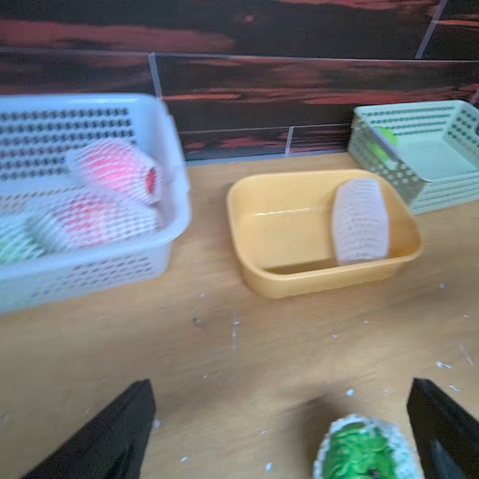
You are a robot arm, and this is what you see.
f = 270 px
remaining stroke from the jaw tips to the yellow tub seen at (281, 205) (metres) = 0.322
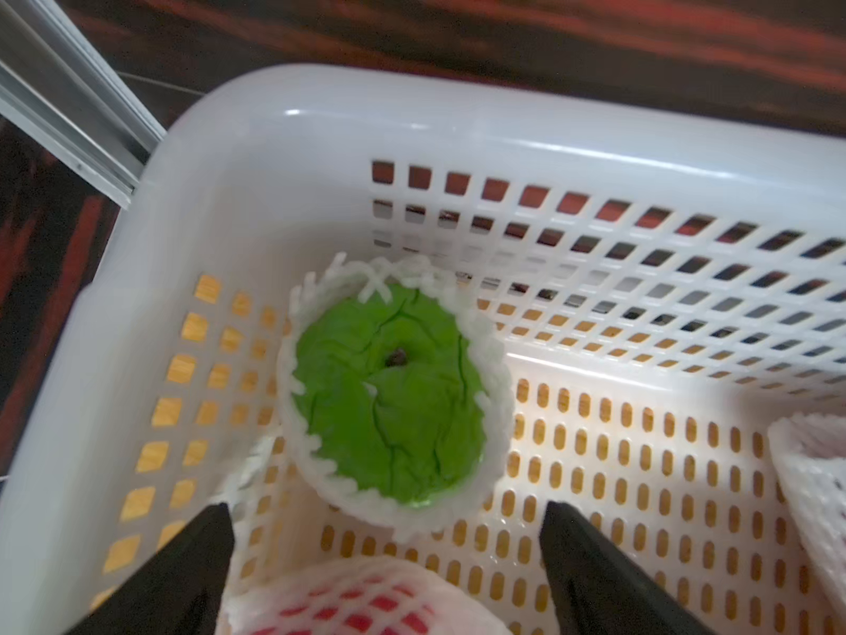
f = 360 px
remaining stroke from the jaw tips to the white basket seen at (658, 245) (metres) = 0.036
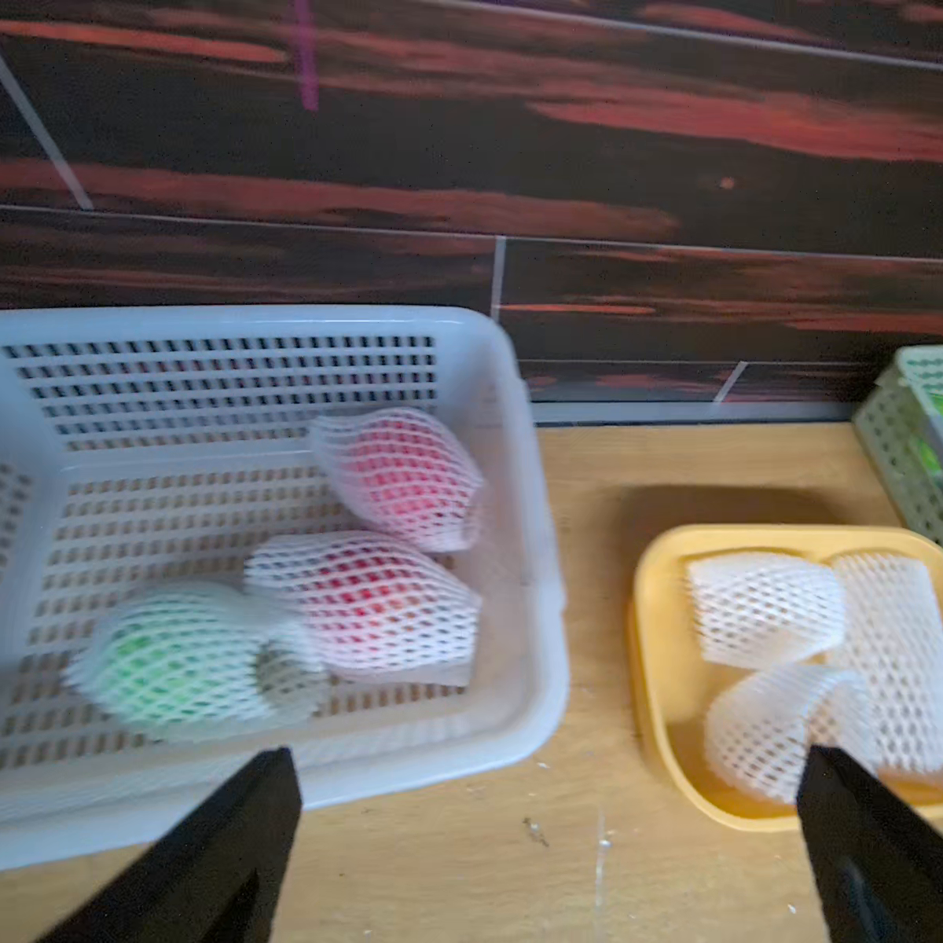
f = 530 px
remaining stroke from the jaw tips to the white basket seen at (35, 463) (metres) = 0.253
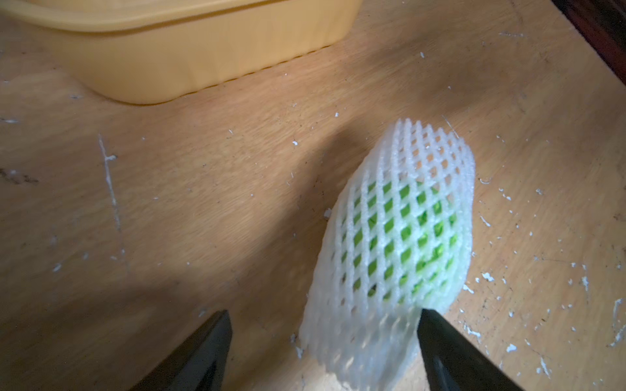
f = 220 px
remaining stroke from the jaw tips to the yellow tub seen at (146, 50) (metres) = 0.065
